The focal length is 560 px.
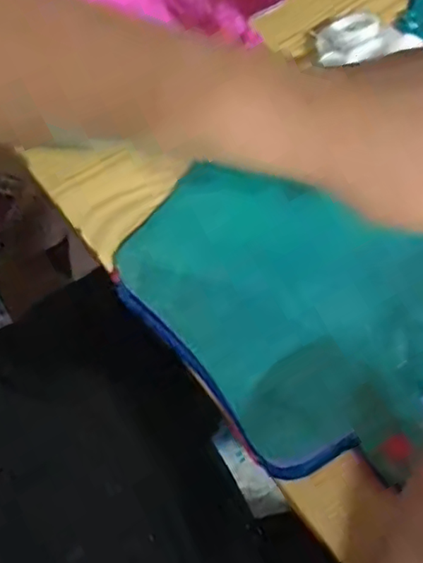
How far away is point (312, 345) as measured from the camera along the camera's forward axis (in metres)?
0.377

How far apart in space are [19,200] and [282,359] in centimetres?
61.7

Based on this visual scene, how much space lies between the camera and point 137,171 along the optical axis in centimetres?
39.0

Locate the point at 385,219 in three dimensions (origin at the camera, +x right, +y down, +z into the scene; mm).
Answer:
(88, -32, 282)

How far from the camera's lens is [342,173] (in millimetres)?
275

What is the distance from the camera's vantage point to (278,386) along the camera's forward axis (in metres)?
0.372

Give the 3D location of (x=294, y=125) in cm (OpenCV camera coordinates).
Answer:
(4.2, -7.9, 27.8)

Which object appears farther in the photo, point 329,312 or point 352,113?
point 329,312

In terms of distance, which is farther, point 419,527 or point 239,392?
point 239,392

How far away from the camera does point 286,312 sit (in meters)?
0.382

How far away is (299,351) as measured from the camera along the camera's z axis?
377 mm

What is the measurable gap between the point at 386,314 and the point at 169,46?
0.215m

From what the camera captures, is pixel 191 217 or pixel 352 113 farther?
pixel 191 217

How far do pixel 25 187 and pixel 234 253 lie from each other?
573mm

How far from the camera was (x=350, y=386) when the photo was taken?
1.197ft

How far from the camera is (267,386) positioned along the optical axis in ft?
1.222

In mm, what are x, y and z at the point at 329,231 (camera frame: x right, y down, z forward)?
(80, -35, 378)

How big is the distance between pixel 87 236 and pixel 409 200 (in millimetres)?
211

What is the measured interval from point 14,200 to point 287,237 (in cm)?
59.9

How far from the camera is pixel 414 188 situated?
0.267 meters

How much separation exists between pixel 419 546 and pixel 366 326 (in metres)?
0.147
